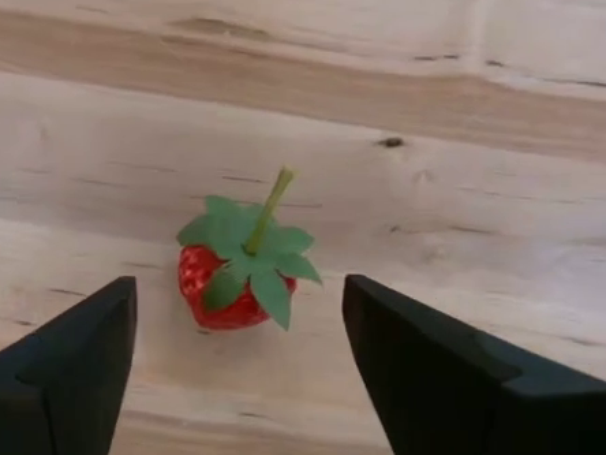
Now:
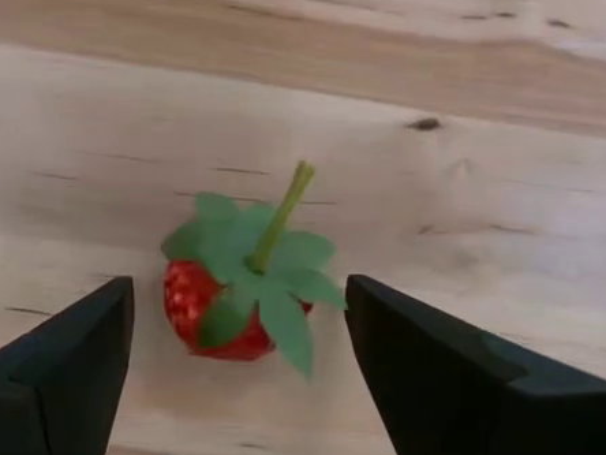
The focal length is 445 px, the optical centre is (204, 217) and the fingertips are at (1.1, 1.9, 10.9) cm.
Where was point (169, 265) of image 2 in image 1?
[183, 250]
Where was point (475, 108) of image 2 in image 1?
[431, 130]
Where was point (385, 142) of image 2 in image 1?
[359, 157]
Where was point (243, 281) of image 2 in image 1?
[239, 260]
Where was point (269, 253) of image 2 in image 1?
[259, 239]
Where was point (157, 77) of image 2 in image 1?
[177, 104]
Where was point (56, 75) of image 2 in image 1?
[99, 104]
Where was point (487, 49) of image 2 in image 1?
[437, 83]
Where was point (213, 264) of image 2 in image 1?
[216, 246]
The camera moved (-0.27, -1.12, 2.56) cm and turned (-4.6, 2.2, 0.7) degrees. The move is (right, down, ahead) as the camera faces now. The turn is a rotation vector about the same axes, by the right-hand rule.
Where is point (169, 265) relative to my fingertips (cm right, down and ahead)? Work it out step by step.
Same point in image 1: (183, 250)
Lens distortion: small
Without the rotation = (183, 250) rotated by (4.6, -2.2, -0.7) degrees = (166, 215)
Shift in y = 215 - 265 = -50 px
Pixels from centre = 215 - 217 = -2 px
Depth = (focal length · move down - pixels from centre · move ahead) / shift = (445 · (-1.12) - (-2) · 2.56) / (-50) = (-498.4 - (-5.12)) / (-50) = -493.28 / (-50) = 9.9 cm
Right of the camera = (x - centre x) · depth / focal length = (169 - 204) · 9.9 / 445 = -0.8 cm
Down from the camera = (y - centre y) · depth / focal length = (265 - 217) · 9.9 / 445 = 1.1 cm
From the fingertips = (right, down, depth) - fingertips = (-0.8, 1.1, 9.9) - (1.1, 1.9, 10.9) = (-1.9, -0.8, -1.0) cm
Would closing now pinch that exact spot? maybe
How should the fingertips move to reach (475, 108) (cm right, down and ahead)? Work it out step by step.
Same point in image 1: (431, 130)
Lens distortion: small
Without the rotation = (431, 130) rotated by (4.6, -2.2, -0.7) degrees = (413, 92)
Shift in x = 413 - 475 = -62 px
Pixels from centre = 413 - 204 = 209 px
Depth = (focal length · move right - pixels from centre · move ahead) / shift = (445 · (-0.27) - 209 · 2.56) / (-62) = (-120.15 - 535.04) / (-62) = -655.19 / (-62) = 10.6 cm
Right of the camera = (x - centre x) · depth / focal length = (475 - 204) · 10.6 / 445 = 6.5 cm
Down from the camera = (y - centre y) · depth / focal length = (108 - 217) · 10.6 / 445 = -2.6 cm
From the fingertips = (right, down, depth) - fingertips = (6.5, -2.6, 10.6) - (1.1, 1.9, 10.9) = (5.4, -4.5, -0.3) cm
Would closing now pinch that exact spot? no
